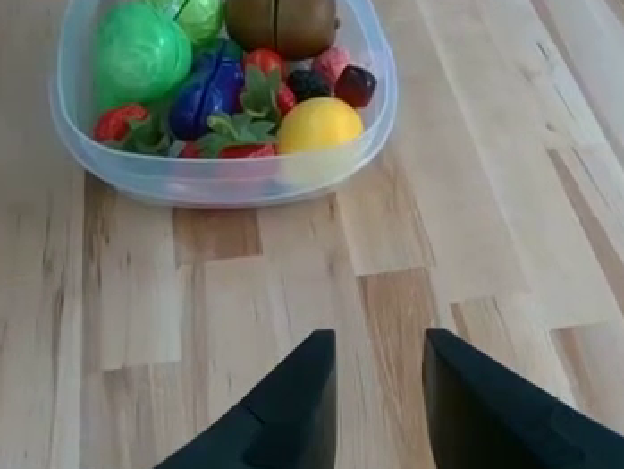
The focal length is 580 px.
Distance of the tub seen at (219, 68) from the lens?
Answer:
310 millimeters
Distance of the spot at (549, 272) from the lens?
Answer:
305 millimeters
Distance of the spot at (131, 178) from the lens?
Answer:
258 millimeters
